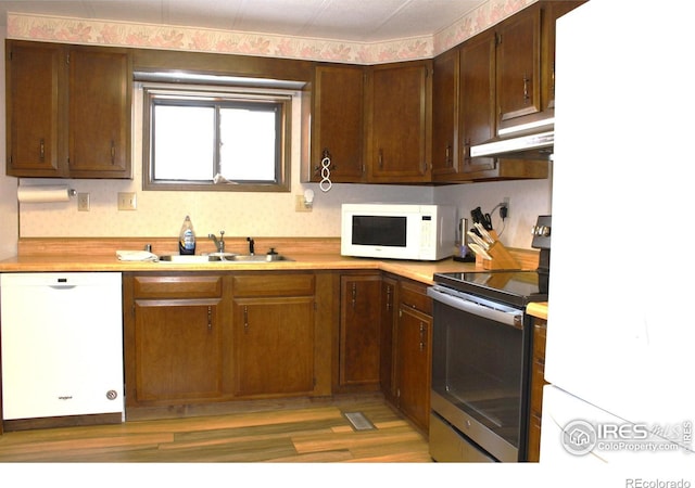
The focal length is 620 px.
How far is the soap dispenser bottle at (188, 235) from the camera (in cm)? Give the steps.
Edges: (187, 215), (187, 255)
Actual span across the view ≈ 24.6 cm
Span in pixels = 255 − 215 = 40 px
Depth = focal length × actual span ÷ span in pixels = 620 × 24.6 ÷ 40 = 381.3 cm
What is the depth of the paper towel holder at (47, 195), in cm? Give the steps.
Edges: (17, 194), (76, 194)
Actual span across the view ≈ 34.5 cm
Span in pixels = 76 − 17 = 59 px
Depth = focal length × actual span ÷ span in pixels = 620 × 34.5 ÷ 59 = 362.5 cm
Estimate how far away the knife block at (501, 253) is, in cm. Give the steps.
Edges: (476, 263), (520, 263)
Actual span across the view ≈ 22.7 cm
Span in pixels = 520 − 476 = 44 px
Depth = focal length × actual span ÷ span in pixels = 620 × 22.7 ÷ 44 = 319.9 cm
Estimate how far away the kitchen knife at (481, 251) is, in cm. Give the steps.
Edges: (468, 243), (490, 260)
Actual span across the view ≈ 14.2 cm
Span in pixels = √((490 − 468)² + (260 − 243)²) = 28 px
Depth = focal length × actual span ÷ span in pixels = 620 × 14.2 ÷ 28 = 314.4 cm
